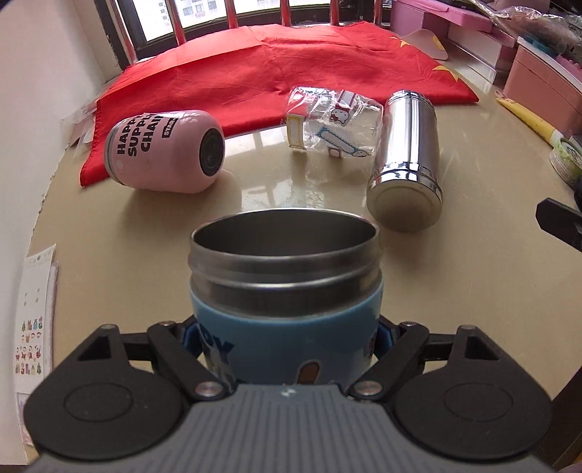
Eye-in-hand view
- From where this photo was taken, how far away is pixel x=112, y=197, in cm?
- 27.5 centimetres or so.
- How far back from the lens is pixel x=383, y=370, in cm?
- About 6.6 centimetres.
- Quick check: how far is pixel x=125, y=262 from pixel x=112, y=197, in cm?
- About 10.3 centimetres, straight-line.
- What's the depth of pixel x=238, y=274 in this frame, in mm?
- 80 millimetres.
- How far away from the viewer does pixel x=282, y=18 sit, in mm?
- Pixel x=282, y=18 sits about 488 millimetres away.
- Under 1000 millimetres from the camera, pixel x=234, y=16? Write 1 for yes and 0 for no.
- 1
